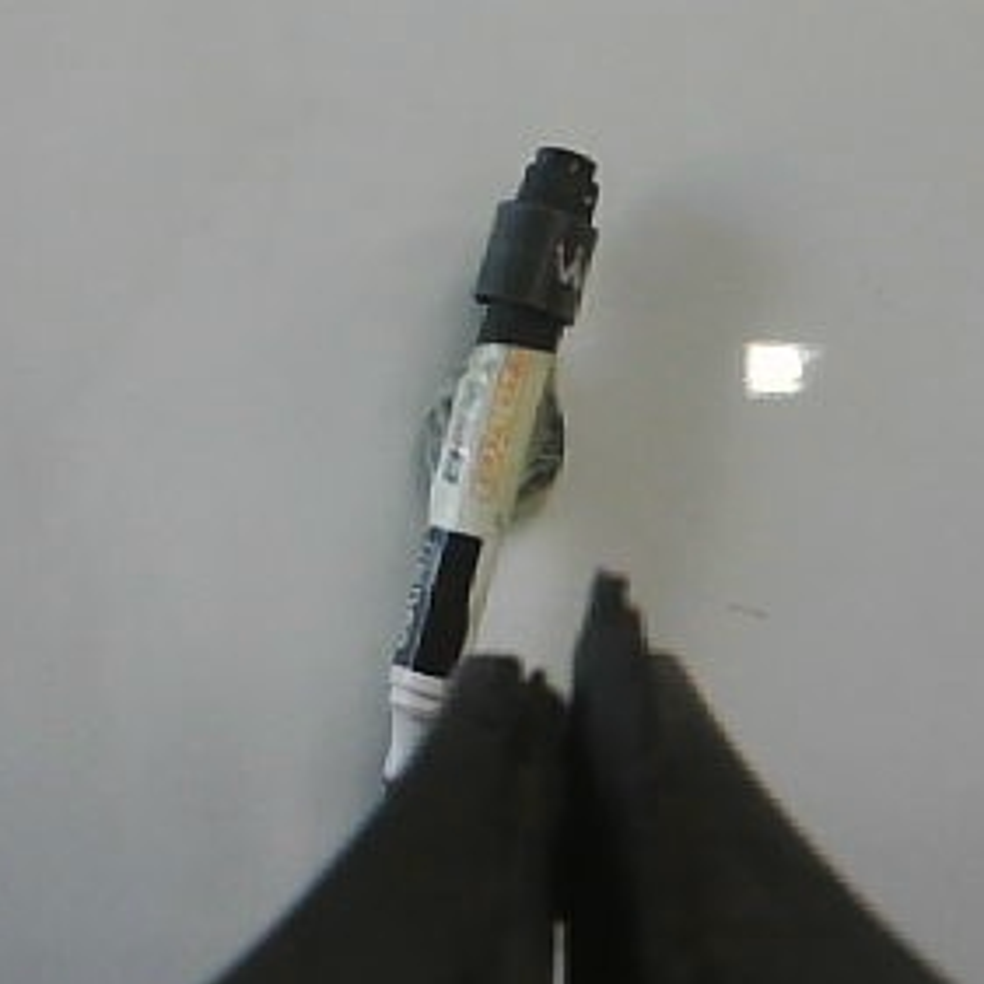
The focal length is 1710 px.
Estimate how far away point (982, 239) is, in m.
0.368
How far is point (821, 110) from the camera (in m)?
0.374
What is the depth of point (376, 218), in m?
0.376
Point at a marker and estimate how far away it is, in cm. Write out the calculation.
Pixel: (541, 243)
Opposite edges: (389, 734), (571, 153)
Size in the image = √((571 − 389)² + (734 − 153)²) = 609 px
Physical size ≈ 12.3 cm
Distance from the camera = focal length × physical size ÷ size in the image = 1710 × 12.3 ÷ 609 = 34.5 cm
